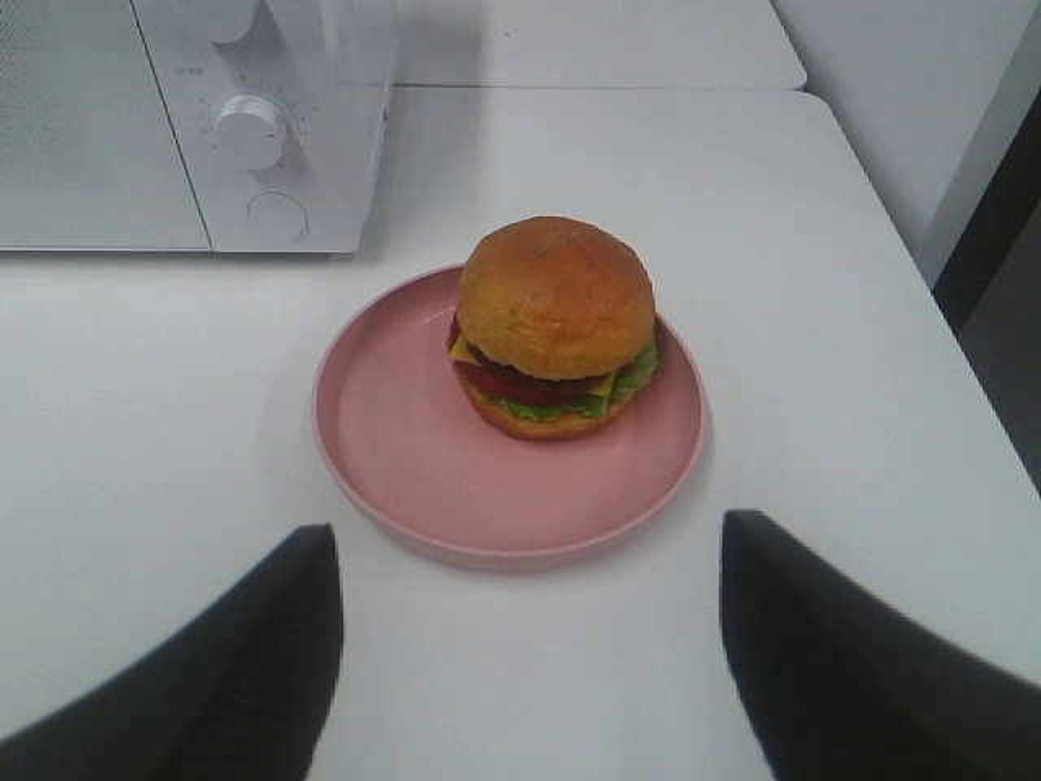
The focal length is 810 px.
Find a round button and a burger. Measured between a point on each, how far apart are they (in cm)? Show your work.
Round button: at (277, 215), depth ≈ 50.1 cm
Burger: at (550, 337), depth ≈ 38.7 cm
Gap across the image ≈ 18.2 cm
Depth gap = 50.1 - 38.7 = 11.4 cm
Distance = √(gap across the image² + depth gap²) = √(18.2² + 11.4²) = 21.5 cm
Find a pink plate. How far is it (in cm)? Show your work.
Location: (475, 497)
Edges: (317, 377), (684, 478)
Size in the image = √((684 - 317)² + (478 - 377)²) = 381 px
Physical size ≈ 20.0 cm
Depth = focal length × physical size / size in the image = 810 × 20.0 / 381 = 42.5 cm
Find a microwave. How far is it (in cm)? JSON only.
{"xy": [192, 126], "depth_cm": 45.6}
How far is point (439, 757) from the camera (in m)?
0.337
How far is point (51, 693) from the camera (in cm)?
35.1
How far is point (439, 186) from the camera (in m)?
0.607
